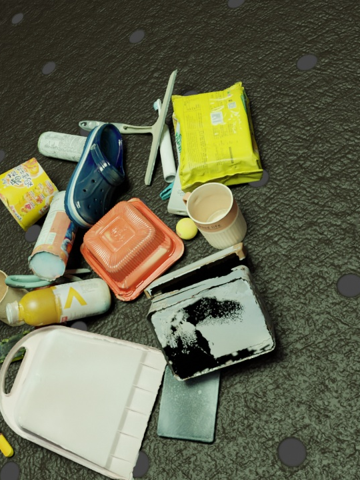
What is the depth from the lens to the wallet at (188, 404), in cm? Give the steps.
Edges: (214, 371), (207, 443)
True size across the view ≈ 11.8 cm
Apparent size = sqrt((214 - 207)^2 + (443 - 371)^2) = 72 px
Focal length ≈ 610 px
Depth = focal length * true size / apparent size = 610 * 11.8 / 72 = 100.0 cm
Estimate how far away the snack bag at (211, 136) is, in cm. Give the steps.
Edges: (206, 92), (226, 185)
True size across the view ≈ 18.4 cm
Apparent size = sqrt((226 - 206)^2 + (185 - 92)^2) = 95 px
Depth = focal length * true size / apparent size = 610 * 18.4 / 95 = 118.1 cm
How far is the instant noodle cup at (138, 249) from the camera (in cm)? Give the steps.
Edges: (99, 276), (161, 220)
True size across the view ≈ 16.0 cm
Apparent size = sqrt((161 - 99)^2 + (276 - 220)^2) = 84 px
Depth = focal length * true size / apparent size = 610 * 16.0 / 84 = 116.2 cm
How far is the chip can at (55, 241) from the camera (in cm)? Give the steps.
Edges: (65, 191), (33, 273)
True size across the view ≈ 17.2 cm
Apparent size = sqrt((65 - 33)^2 + (273 - 191)^2) = 88 px
Depth = focal length * true size / apparent size = 610 * 17.2 / 88 = 119.2 cm
